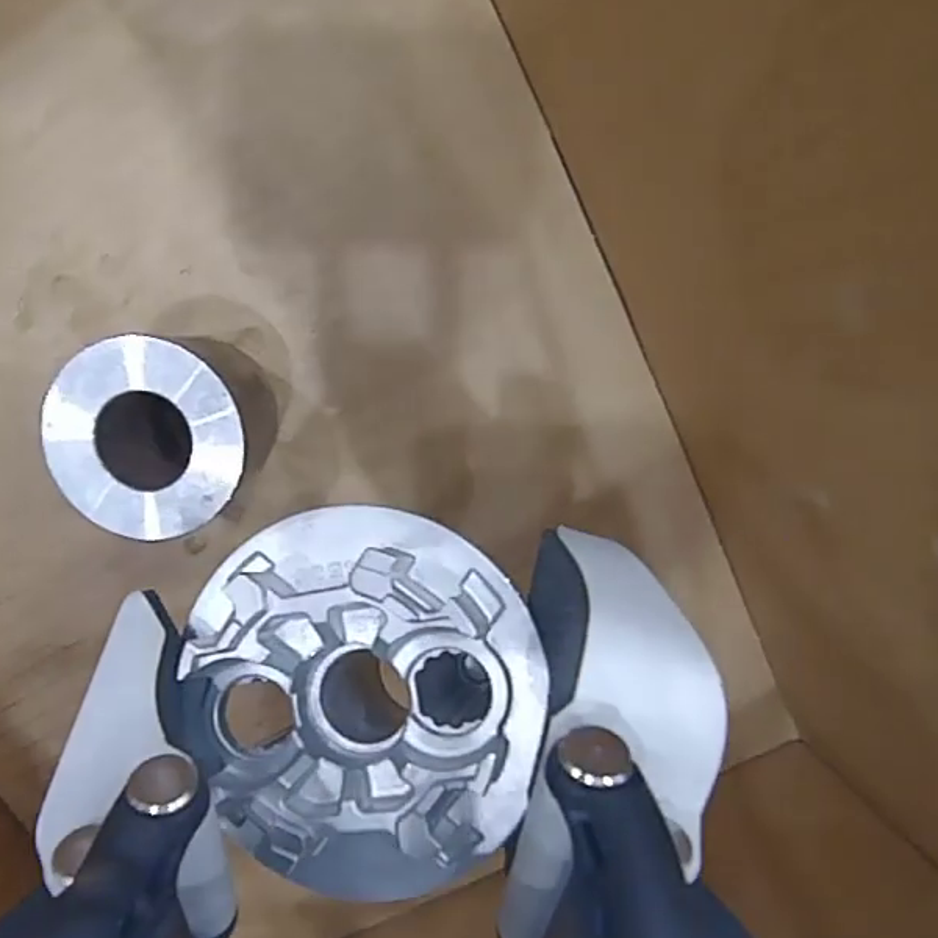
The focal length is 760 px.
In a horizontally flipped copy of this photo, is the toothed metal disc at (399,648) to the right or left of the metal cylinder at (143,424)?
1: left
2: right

1: left

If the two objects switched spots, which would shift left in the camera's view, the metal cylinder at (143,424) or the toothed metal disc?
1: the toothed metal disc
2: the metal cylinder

1: the toothed metal disc

